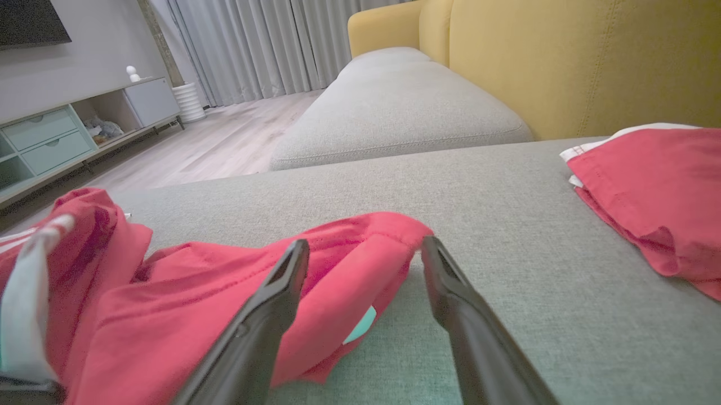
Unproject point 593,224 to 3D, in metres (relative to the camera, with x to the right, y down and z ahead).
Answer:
(0.173, -0.001, 0.203)

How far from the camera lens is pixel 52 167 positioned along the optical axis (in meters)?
1.620

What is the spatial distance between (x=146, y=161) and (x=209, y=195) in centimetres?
218.6

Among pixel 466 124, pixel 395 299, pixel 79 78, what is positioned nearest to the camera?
pixel 395 299

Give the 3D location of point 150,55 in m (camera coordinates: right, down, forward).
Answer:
(-2.143, -1.739, 2.746)

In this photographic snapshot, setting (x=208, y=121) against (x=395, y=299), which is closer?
(x=395, y=299)

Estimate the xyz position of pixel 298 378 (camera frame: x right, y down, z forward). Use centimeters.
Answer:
(-3.2, 8.0, 14.4)

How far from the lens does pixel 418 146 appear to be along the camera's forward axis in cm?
54.4

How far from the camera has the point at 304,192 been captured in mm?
318

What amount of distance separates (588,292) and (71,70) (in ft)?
10.736

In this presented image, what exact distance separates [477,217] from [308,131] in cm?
49.5

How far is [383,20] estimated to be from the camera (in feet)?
7.572

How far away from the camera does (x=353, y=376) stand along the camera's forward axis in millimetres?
143

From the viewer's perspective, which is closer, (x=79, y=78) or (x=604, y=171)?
(x=604, y=171)

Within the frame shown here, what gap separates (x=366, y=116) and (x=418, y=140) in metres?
0.152

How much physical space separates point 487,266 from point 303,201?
7.50 inches

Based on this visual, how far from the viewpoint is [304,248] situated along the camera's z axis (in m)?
0.100

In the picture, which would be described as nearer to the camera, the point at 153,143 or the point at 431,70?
the point at 431,70

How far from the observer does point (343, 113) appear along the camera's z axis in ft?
2.177

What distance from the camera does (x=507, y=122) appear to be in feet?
1.781

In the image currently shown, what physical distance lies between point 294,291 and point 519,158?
0.325 meters

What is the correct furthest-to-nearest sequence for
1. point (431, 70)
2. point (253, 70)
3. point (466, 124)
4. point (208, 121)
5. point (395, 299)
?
1. point (253, 70)
2. point (208, 121)
3. point (431, 70)
4. point (466, 124)
5. point (395, 299)

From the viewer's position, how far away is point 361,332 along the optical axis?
15.7cm
